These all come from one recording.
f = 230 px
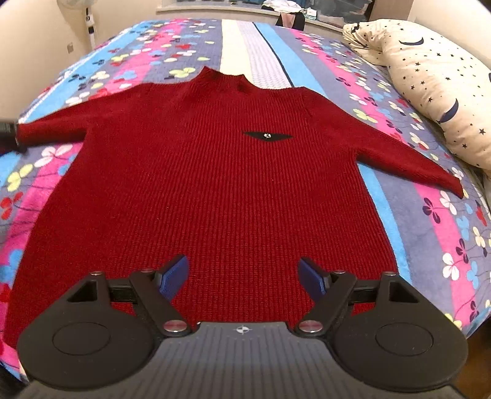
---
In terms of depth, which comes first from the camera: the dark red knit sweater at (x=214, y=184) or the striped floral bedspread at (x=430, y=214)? The dark red knit sweater.
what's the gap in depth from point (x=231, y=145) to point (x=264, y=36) 564 mm.
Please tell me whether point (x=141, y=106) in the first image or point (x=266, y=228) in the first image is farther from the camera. Point (x=141, y=106) in the first image.
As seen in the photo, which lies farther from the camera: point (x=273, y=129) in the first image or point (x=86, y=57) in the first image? Point (x=86, y=57) in the first image.
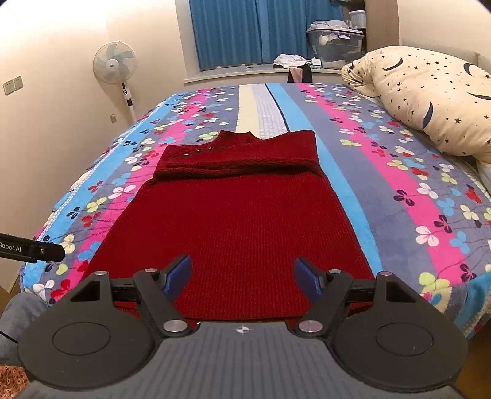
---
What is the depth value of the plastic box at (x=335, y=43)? 1736 mm.
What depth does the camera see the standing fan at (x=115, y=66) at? 1564 mm.
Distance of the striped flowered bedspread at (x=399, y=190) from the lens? 498 mm.
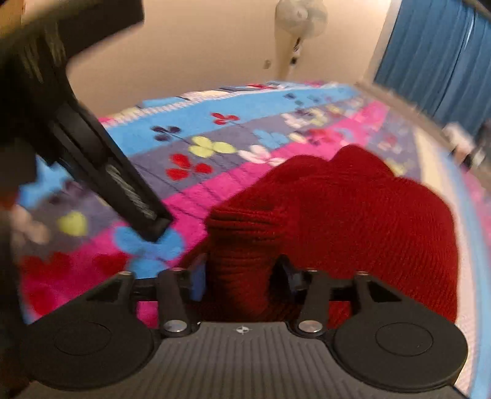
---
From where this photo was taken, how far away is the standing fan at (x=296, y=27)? 1434 mm.
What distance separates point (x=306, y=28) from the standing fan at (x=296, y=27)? 82 mm.
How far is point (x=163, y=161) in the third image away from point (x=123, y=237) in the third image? 126 mm.
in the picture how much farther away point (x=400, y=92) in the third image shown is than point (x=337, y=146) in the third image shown 1370 mm.
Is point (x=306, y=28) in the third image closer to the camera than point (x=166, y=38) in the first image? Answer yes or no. No.
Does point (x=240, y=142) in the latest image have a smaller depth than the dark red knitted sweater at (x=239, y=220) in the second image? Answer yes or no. Yes.
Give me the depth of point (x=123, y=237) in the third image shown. 207 mm.
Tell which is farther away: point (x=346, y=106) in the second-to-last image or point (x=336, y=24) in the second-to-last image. Point (x=336, y=24) in the second-to-last image.
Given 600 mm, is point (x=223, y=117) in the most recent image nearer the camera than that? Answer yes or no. Yes.
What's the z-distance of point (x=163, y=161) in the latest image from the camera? 293 mm.
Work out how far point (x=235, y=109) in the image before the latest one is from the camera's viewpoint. 1110 mm.
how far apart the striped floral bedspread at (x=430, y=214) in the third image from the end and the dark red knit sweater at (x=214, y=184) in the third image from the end 429 mm.
